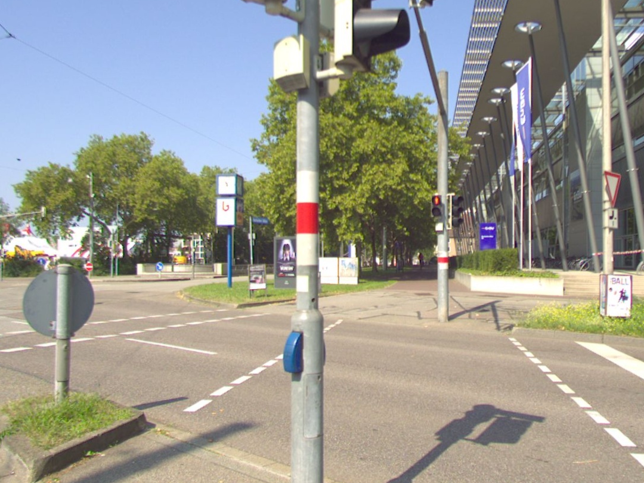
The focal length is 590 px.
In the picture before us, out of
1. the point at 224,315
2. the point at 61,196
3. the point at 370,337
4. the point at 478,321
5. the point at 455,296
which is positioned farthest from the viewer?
the point at 61,196

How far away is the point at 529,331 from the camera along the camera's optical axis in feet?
40.1

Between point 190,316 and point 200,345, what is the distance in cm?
664

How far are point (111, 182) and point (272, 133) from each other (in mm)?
39649

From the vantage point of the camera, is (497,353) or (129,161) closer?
(497,353)

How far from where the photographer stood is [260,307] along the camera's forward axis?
20.7 metres

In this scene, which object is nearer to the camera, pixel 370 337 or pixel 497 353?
pixel 497 353

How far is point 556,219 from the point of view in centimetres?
4009

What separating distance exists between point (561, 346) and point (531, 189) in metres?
17.5

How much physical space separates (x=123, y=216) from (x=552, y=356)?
245ft

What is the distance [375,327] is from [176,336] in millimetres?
4770

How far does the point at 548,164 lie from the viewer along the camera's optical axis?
40310 mm

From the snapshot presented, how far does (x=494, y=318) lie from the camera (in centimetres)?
1560

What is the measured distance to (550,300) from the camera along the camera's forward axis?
69.8 feet

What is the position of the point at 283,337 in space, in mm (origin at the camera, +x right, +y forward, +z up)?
(-782, 12669, -1967)

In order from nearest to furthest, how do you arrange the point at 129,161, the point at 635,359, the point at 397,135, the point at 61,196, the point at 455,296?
1. the point at 635,359
2. the point at 455,296
3. the point at 397,135
4. the point at 61,196
5. the point at 129,161

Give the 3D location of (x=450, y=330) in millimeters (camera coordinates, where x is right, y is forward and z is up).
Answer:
(3090, 13934, -2057)

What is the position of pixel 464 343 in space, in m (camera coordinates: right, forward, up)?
(2.83, 11.49, -1.96)

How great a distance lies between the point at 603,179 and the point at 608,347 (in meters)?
3.63

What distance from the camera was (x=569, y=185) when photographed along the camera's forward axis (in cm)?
5387

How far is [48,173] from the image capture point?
226 ft

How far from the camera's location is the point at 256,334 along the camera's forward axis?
1315 centimetres

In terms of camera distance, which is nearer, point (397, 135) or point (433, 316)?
point (433, 316)
